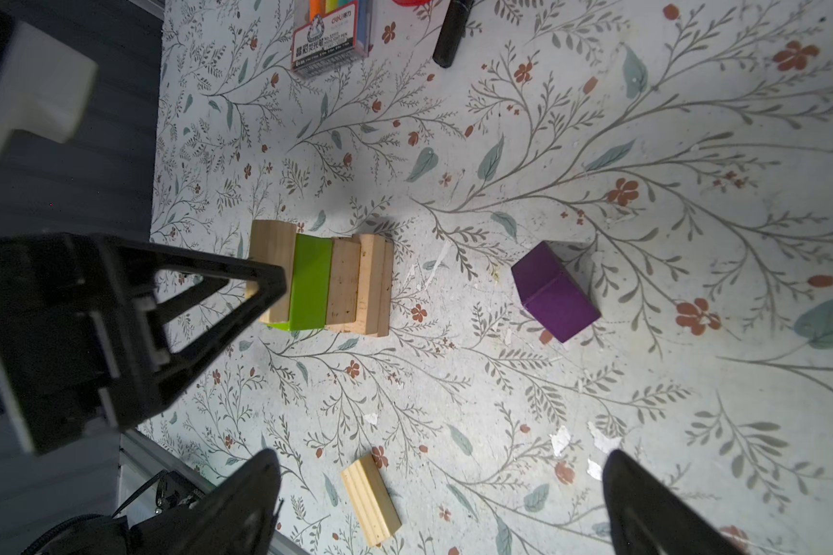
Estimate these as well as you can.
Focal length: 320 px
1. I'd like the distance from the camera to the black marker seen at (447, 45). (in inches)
10 inches.
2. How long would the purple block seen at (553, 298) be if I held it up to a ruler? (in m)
0.06 metres.
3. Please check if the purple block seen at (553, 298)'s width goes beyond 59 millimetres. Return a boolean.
False
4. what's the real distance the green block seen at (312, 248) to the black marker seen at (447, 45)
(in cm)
17 centimetres.
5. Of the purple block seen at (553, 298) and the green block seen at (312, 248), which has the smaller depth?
The purple block.
